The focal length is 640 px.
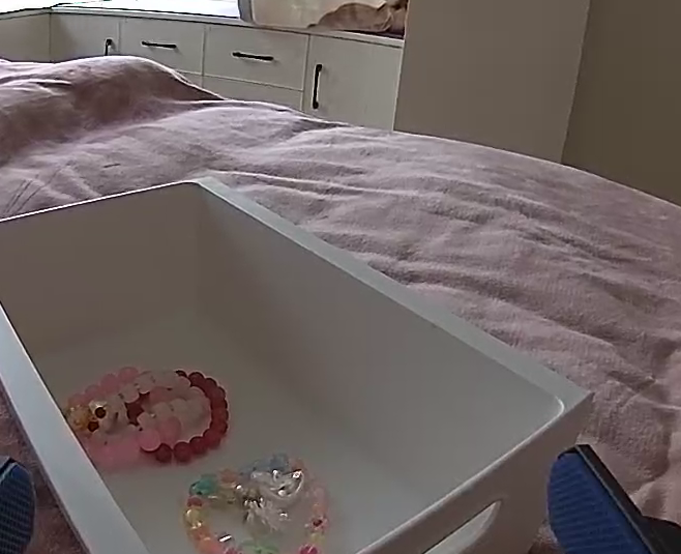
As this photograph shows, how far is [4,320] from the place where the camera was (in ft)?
0.786

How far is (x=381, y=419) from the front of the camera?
0.312 m

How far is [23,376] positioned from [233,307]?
0.649ft

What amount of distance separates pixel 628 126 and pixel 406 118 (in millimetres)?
493

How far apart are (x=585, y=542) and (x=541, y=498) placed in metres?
0.158

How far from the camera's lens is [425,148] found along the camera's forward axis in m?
0.812

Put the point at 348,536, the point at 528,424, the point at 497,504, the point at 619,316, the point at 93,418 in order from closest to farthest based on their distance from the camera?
the point at 497,504 → the point at 528,424 → the point at 348,536 → the point at 93,418 → the point at 619,316

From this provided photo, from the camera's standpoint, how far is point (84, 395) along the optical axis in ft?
1.127

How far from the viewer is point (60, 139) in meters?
0.687

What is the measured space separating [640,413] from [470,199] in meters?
0.333

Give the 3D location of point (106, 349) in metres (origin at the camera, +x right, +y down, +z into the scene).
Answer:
(-0.150, 0.047, 0.388)

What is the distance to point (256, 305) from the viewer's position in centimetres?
38.0

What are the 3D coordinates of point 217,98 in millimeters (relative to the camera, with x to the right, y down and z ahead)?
(-188, -276, 947)

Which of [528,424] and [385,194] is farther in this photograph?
[385,194]

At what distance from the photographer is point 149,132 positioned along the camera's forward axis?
0.723 meters

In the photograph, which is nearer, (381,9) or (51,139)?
(51,139)

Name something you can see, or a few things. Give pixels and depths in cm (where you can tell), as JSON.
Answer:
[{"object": "multicoloured clear bead bracelet", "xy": [259, 522]}, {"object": "pink bedspread", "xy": [657, 310], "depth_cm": 48.5}, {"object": "white rectangular bin", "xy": [512, 382], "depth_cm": 24.6}]

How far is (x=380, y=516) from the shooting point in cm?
29.5
